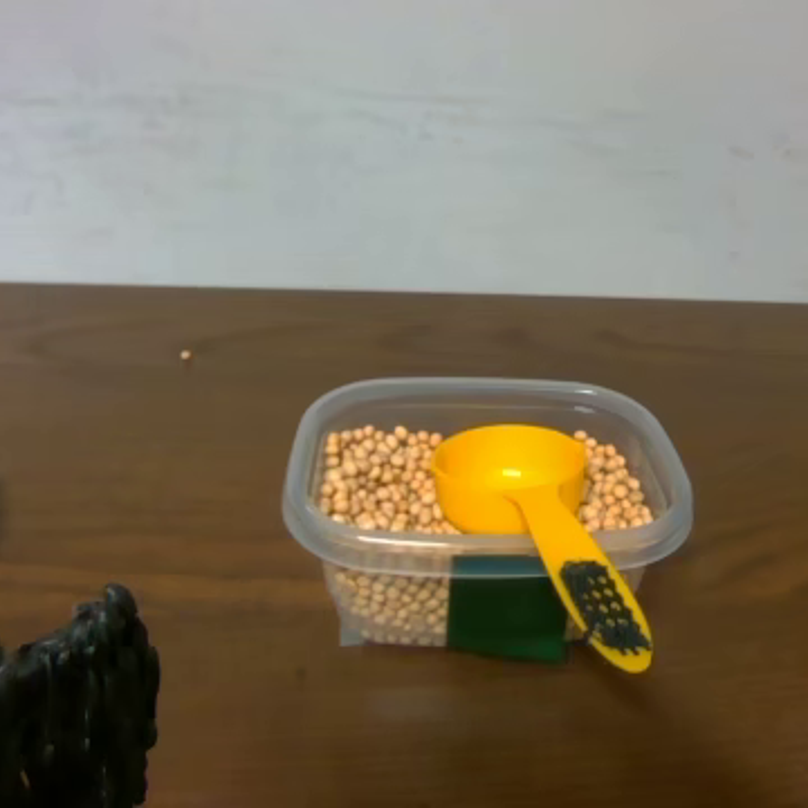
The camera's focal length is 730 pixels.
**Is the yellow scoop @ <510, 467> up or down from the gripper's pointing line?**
Down.

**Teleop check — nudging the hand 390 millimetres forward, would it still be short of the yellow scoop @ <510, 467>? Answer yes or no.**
No.

